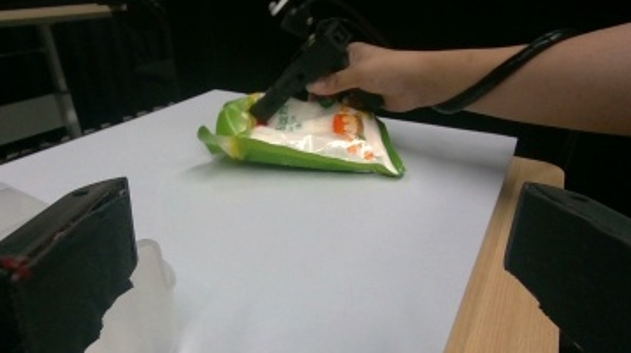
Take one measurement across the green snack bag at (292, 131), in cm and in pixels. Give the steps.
True size ≈ 20.6 cm
Endpoints: (216, 124), (389, 141)
Size in the image = sqrt((389 - 216)^2 + (141 - 124)^2) = 174 px
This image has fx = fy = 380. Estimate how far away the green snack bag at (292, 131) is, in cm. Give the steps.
Depth = focal length * true size / size in the image = 380 * 20.6 / 174 = 45.0 cm
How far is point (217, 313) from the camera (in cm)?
24.3
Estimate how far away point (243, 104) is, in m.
0.467
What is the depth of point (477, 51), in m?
0.367
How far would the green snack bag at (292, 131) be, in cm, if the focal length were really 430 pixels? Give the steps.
Depth = focal length * true size / size in the image = 430 * 20.6 / 174 = 50.9 cm
